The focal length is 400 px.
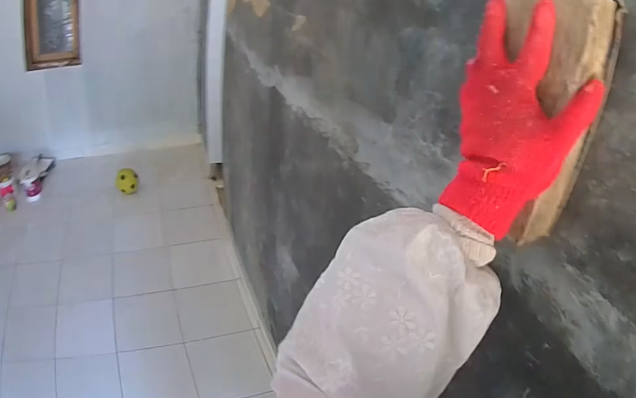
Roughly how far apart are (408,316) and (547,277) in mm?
173

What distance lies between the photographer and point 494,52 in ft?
0.893

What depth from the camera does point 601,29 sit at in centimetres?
21.0

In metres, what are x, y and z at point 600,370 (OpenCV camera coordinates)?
(0.256, 0.178, 0.287)

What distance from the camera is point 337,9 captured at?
66.4cm

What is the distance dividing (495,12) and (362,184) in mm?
424

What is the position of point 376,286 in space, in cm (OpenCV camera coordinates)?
(4.1, 6.4, 28.5)

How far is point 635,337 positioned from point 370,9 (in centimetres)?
55.7

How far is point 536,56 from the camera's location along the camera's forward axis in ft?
0.807

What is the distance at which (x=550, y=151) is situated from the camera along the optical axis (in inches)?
9.63

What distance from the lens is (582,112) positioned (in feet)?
0.756

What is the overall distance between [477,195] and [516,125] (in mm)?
58

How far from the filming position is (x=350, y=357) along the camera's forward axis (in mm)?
261

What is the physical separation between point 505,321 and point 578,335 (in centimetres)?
10.5

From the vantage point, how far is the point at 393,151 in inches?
22.38

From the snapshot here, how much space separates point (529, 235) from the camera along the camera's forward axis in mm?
311

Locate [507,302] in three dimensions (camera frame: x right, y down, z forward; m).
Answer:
(0.206, 0.123, 0.403)

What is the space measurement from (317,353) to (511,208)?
0.177 m
